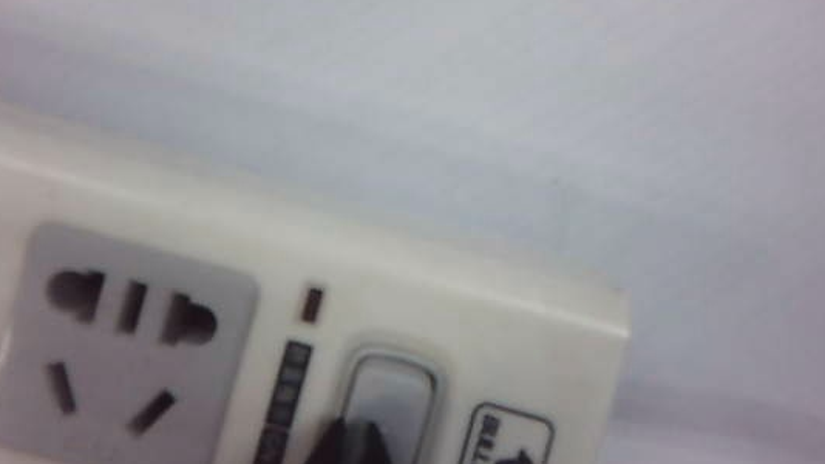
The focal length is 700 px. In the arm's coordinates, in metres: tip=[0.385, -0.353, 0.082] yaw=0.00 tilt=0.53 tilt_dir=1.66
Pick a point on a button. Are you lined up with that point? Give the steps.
Button: pixel (385, 402)
Spot straight below the gripper: (361, 413)
Error right in the picture ~ 0.003 m
Error up in the picture ~ 0.002 m
Picture right, in the arm's axes = (cos(yaw), sin(yaw)) = (cos(0.00), sin(0.00)) = (1.000, 0.000)
Picture up, in the arm's axes = (-sin(yaw), cos(yaw)) = (0.000, 1.000)
Move = error right * picture right + error up * picture up = 0.003 * (1.000, 0.000) + 0.002 * (0.000, 1.000) = (0.003, 0.002) m
Goal = tip + move = (0.385, -0.353) + (0.003, 0.002) = (0.388, -0.351) m
Length of the move = sqrt(0.003**2 + 0.002**2) = 0.004 m
Lined up (within 0.02 m)? 0.004 < 0.02, so yes
